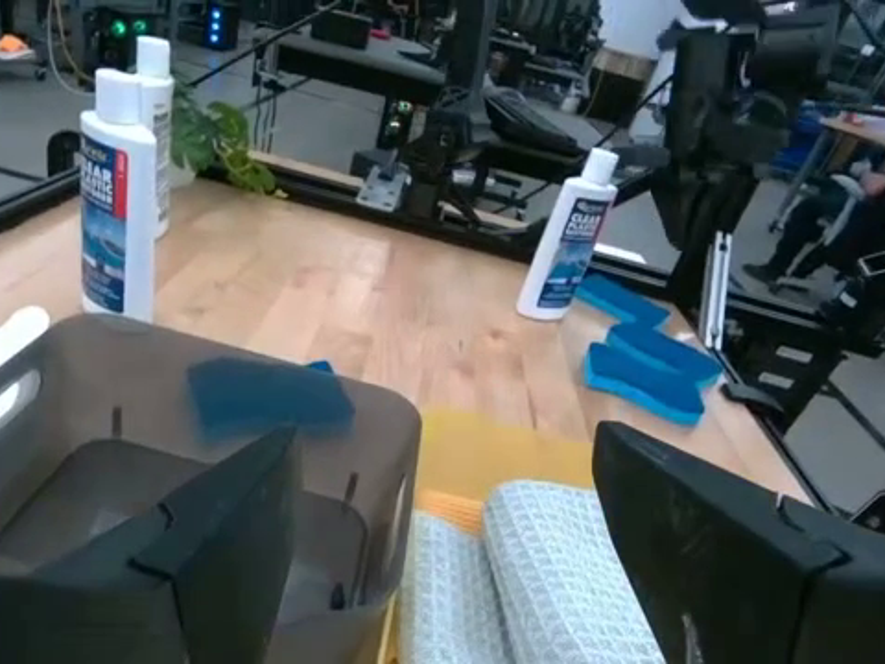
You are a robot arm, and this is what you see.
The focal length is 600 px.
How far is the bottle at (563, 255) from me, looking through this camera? Approximately 60.5cm.
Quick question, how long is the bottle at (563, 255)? Probably 17.6cm.
